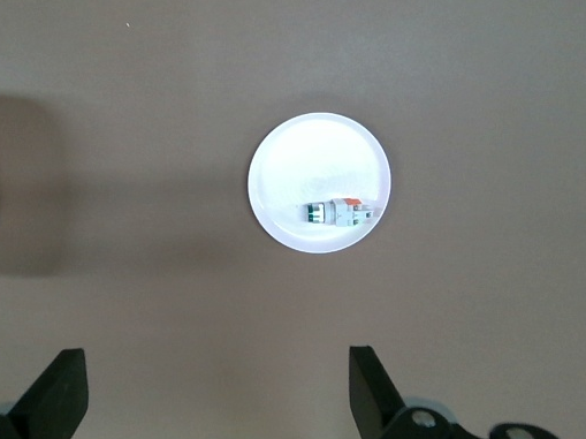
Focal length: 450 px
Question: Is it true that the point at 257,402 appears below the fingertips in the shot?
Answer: Yes

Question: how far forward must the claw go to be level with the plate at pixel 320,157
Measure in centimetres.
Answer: ~42.6 cm

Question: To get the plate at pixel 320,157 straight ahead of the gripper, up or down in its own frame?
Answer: Up

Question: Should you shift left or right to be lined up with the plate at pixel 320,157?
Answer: Right

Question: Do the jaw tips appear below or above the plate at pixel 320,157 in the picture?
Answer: Below

